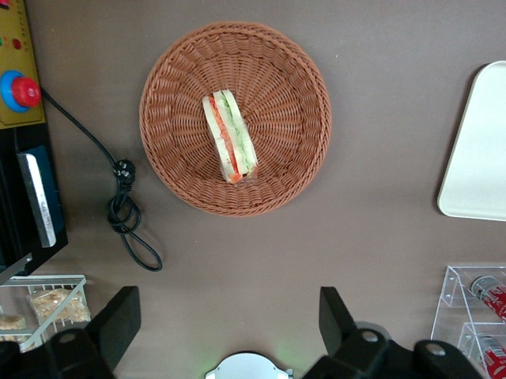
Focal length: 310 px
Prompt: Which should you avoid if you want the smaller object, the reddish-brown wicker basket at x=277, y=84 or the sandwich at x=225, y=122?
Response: the reddish-brown wicker basket

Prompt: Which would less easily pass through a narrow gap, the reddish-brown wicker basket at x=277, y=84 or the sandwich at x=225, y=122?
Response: the reddish-brown wicker basket

